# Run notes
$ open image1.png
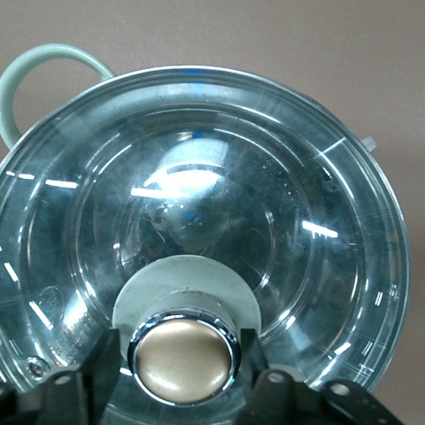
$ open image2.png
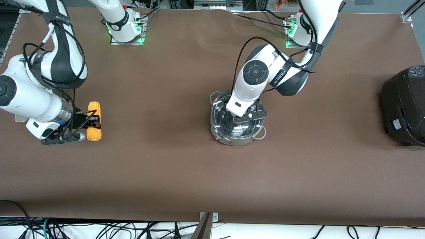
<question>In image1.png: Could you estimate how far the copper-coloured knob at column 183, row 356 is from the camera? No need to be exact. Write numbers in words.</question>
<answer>One hundred thirty-eight millimetres.</answer>
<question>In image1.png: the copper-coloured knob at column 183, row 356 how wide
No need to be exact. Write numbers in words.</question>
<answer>Thirty-nine millimetres.</answer>
